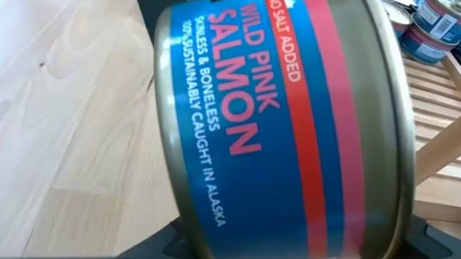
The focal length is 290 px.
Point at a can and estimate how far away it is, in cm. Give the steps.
Location: (284, 129)
Edges: (163, 139), (414, 121)
Apparent size = √((414 − 163)² + (139 − 121)²) = 252 px
True size ≈ 5.0 cm
Depth = focal length × true size / apparent size = 290 × 5.0 / 252 = 5.8 cm
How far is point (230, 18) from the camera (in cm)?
6.3
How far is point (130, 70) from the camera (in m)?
0.273
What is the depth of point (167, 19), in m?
0.066
